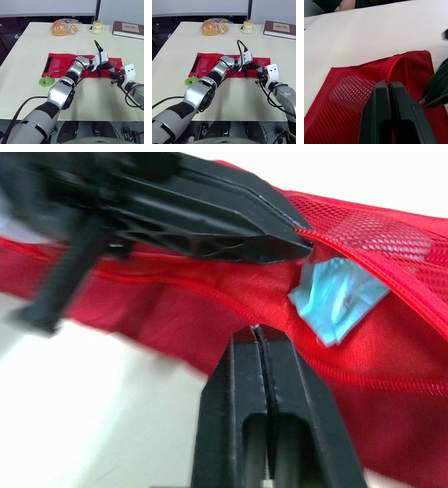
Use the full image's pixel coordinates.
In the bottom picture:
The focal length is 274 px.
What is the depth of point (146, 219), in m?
0.10
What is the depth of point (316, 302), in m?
0.12
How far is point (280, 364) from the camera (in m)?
0.07
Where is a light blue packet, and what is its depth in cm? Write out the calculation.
Location: (337, 294)
Endpoints: (304, 265), (360, 320)
Span in the image = √((360 - 304)² + (320 - 265)²) = 78 px
Physical span ≈ 3.6 cm
Depth = focal length · physical span / span in the image = 274 · 3.6 / 78 = 12.6 cm
